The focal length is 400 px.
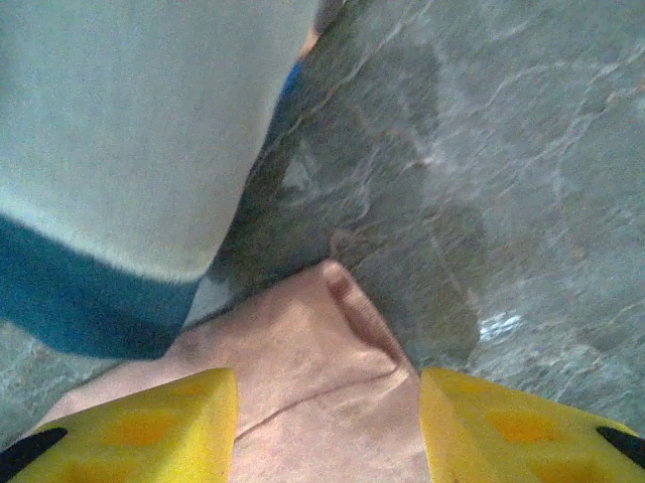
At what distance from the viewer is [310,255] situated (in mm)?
99

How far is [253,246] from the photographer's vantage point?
0.100 meters

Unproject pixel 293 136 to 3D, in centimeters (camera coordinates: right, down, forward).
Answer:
(-0.8, -2.3, 9.0)

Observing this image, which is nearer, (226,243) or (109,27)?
(109,27)

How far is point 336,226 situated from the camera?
9.6cm

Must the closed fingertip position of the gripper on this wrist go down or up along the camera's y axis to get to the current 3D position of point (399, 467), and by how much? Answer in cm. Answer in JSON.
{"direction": "down", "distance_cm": 3.4}

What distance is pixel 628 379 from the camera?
101 millimetres

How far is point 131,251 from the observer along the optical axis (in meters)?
0.062

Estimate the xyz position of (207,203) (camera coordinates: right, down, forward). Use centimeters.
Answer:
(-1.8, -0.5, 6.0)

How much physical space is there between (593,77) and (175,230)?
0.087m

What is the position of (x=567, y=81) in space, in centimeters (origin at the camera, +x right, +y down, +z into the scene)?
(5.0, -3.3, 8.1)

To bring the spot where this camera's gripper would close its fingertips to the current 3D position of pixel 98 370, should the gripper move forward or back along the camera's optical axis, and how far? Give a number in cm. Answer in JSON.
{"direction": "forward", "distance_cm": 2.5}

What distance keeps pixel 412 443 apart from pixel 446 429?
4.5 cm

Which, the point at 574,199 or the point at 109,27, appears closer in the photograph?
the point at 109,27

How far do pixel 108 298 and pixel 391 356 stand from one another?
0.230ft

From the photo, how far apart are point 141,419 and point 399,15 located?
0.305ft

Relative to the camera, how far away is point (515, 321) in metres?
0.099

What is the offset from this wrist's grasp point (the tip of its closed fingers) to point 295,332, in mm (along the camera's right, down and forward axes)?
(-9, -10, 12)

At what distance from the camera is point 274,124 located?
0.293ft

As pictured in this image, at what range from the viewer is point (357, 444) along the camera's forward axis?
11.7 cm

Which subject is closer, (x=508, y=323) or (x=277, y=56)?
(x=277, y=56)

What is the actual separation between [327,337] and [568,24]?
0.291 ft

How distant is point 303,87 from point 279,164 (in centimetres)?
1.8

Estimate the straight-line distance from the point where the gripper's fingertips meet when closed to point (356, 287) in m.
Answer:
0.025

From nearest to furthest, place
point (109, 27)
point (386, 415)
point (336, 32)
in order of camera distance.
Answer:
1. point (109, 27)
2. point (336, 32)
3. point (386, 415)

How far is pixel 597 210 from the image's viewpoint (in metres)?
0.089

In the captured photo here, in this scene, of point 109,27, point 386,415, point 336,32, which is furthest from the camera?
point 386,415
